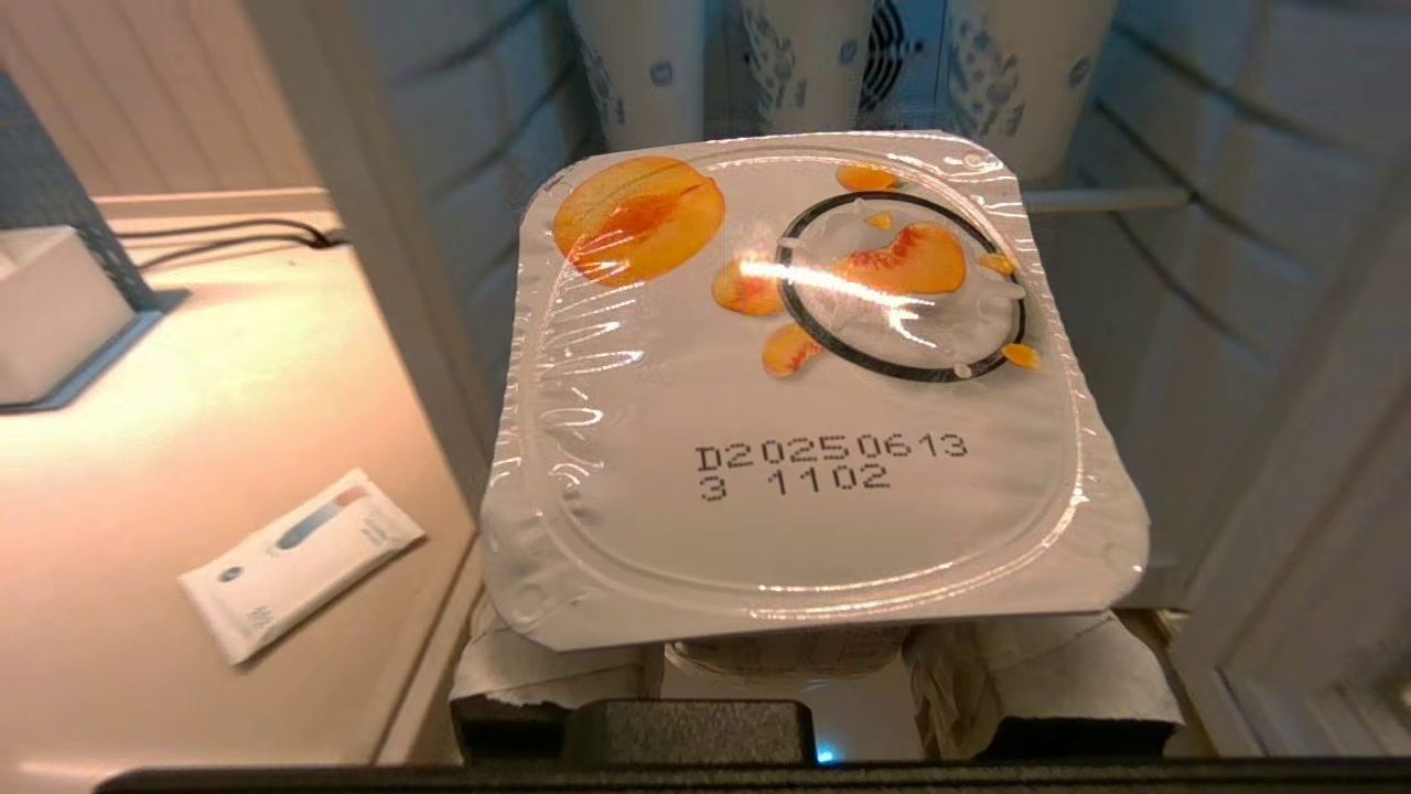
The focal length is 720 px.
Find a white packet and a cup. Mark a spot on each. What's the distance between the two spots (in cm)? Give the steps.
White packet: pixel (321, 547), depth: about 45.2 cm
Cup: pixel (639, 34), depth: about 33.4 cm
Gap in the image plane: about 33.8 cm
Depth gap = 45.2 - 33.4 = 11.8 cm
Total distance = sqrt(gap in the image plane^2 + depth gap^2) = sqrt(33.8^2 + 11.8^2) = 35.8 cm
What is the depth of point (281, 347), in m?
0.653
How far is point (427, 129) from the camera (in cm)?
25.3
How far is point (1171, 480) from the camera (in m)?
0.331
